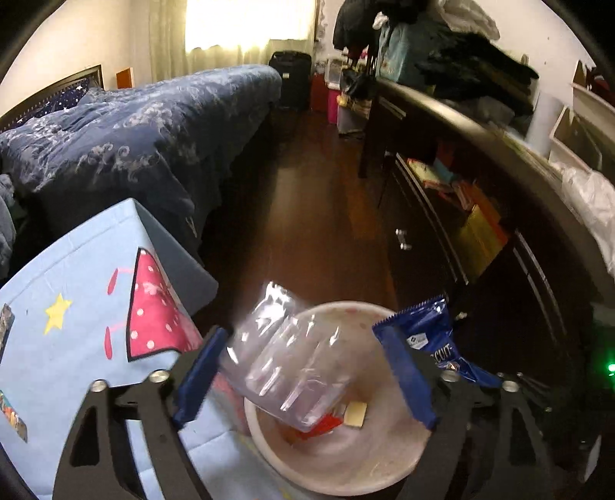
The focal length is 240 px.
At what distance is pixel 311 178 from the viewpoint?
4.141 ft

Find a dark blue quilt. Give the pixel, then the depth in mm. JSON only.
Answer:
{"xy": [135, 127], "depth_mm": 324}

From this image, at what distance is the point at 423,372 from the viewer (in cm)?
7.3

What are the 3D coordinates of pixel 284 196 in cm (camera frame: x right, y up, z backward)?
(-9.6, 33.4, -112.2)

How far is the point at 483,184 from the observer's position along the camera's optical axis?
360 millimetres

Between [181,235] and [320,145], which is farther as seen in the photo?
[320,145]

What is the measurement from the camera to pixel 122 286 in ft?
0.555

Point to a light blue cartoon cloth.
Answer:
(77,315)

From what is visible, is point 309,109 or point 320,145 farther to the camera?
point 309,109

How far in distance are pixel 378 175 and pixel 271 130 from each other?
4.088 feet

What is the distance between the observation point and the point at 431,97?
47.6 centimetres

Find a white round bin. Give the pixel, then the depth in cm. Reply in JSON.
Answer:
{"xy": [269, 458], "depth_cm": 15.5}

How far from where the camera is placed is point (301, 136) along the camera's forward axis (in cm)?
171.5

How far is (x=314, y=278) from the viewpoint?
822 mm

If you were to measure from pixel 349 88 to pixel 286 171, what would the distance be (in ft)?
2.523

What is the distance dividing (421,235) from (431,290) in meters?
0.161

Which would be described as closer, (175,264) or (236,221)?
(175,264)

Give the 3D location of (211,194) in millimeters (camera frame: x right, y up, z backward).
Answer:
(-305, 231, -712)

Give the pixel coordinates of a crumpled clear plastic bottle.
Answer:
(285, 354)

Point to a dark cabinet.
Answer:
(500, 250)

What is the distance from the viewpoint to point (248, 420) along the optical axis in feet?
0.587

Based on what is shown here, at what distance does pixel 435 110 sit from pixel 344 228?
62.9 cm
